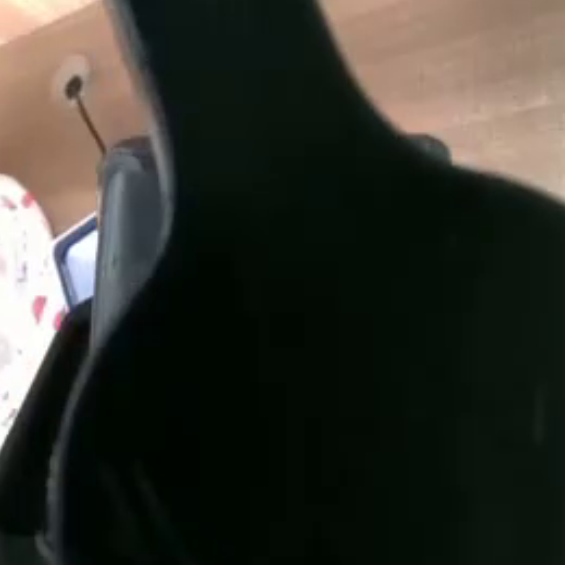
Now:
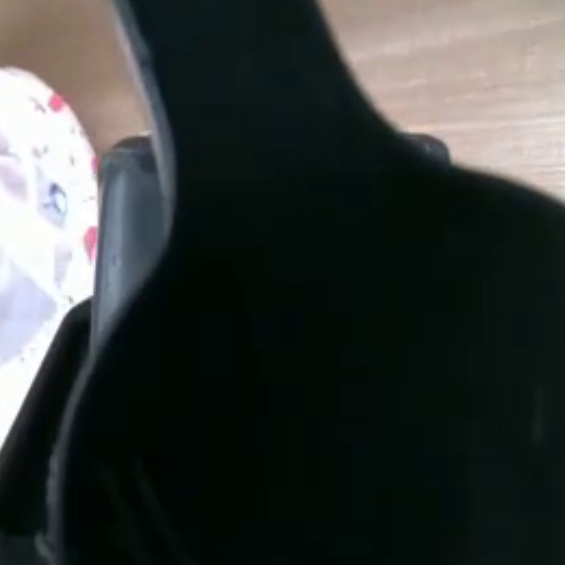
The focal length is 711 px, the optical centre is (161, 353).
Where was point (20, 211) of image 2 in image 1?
[1, 284]
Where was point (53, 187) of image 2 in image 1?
[25, 265]
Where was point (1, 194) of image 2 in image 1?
out of view
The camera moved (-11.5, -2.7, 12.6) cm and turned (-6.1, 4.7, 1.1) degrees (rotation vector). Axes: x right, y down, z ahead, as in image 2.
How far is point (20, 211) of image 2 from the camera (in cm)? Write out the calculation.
Match in image 1: (1, 284)
Lens distortion: small
Corrected for the turn = (1, 284) rotated by (6.1, -4.7, -1.1) degrees = (-67, 208)
Disparity in x = -67 - 20 = -87 px
Pixels from centre = -67 - 161 = -228 px
Depth = (focal length * move right - pixels from centre * move ahead) / disparity = (711 * (-11.5) - (-228) * 12.6) / (-87) = (-8176.5 - (-2872.8)) / (-87) = -5303.7 / (-87) = 61.0 cm
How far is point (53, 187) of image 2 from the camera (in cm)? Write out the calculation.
Match in image 1: (25, 265)
Lens distortion: small
Corrected for the turn = (25, 265) rotated by (6.1, -4.7, -1.1) degrees = (-42, 188)
Disparity in x = -42 - 53 = -95 px
Pixels from centre = -42 - 161 = -203 px
Depth = (focal length * move right - pixels from centre * move ahead) / disparity = (711 * (-11.5) - (-203) * 12.6) / (-95) = (-8176.5 - (-2557.8)) / (-95) = -5618.7 / (-95) = 59.1 cm
